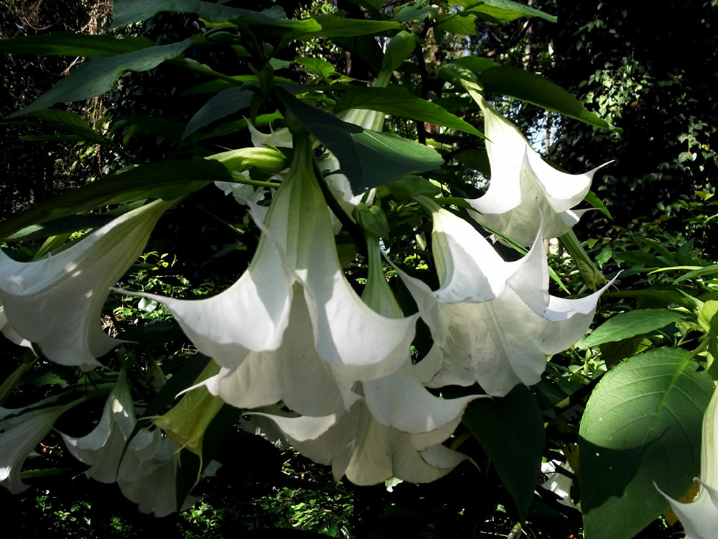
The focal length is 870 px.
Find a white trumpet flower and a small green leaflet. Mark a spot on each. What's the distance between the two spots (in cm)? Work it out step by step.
White trumpet flower: at (294, 314), depth: about 68.6 cm
Small green leaflet: at (102, 75), depth: about 71.1 cm
Offset across the image: about 25.2 cm
Depth offset = 71.1 - 68.6 = 2.5 cm
Total distance = sqrt(offset across the image^2 + depth offset^2) = sqrt(25.2^2 + 2.5^2) = 25.3 cm
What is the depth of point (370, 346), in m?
0.628
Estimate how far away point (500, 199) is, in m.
0.907
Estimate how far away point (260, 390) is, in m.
0.673
